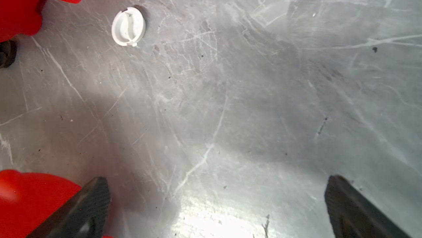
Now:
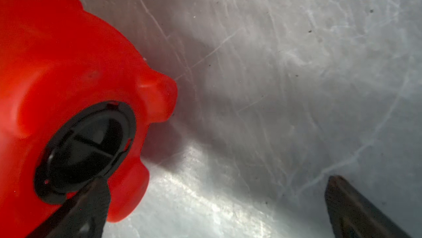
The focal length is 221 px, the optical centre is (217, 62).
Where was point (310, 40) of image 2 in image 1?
[170, 83]
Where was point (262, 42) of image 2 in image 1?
[142, 91]
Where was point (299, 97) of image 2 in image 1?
[167, 125]
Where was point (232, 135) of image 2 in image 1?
[130, 162]
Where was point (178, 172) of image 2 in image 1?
hidden
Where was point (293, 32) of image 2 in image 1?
[160, 80]
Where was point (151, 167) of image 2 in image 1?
hidden
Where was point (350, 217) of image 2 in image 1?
on the gripper
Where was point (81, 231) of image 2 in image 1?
on the gripper
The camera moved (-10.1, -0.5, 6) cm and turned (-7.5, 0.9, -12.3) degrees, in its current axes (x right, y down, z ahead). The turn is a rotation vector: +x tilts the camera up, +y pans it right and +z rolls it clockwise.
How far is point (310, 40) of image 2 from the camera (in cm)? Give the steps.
In image 1: (170, 83)
Lens distortion: small
Corrected for the turn = (170, 83) rotated by (7.5, -0.9, 12.3) degrees = (166, 43)
Parallax in x = 166 - 310 = -144 px
Pixels from centre = 166 - 217 = -51 px
Depth = (focal length * move right - pixels from centre * move ahead) / parallax = (221 * (-10.1) - (-51) * 6) / (-144) = (-2232.1 - (-306)) / (-144) = -1926.1 / (-144) = 13.4 cm
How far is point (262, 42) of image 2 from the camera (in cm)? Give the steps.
In image 1: (142, 91)
Lens distortion: small
Corrected for the turn = (142, 91) rotated by (7.5, -0.9, 12.3) degrees = (137, 45)
Parallax in x = 137 - 262 = -125 px
Pixels from centre = 137 - 217 = -80 px
Depth = (focal length * move right - pixels from centre * move ahead) / parallax = (221 * (-10.1) - (-80) * 6) / (-125) = (-2232.1 - (-480)) / (-125) = -1752.1 / (-125) = 14.0 cm
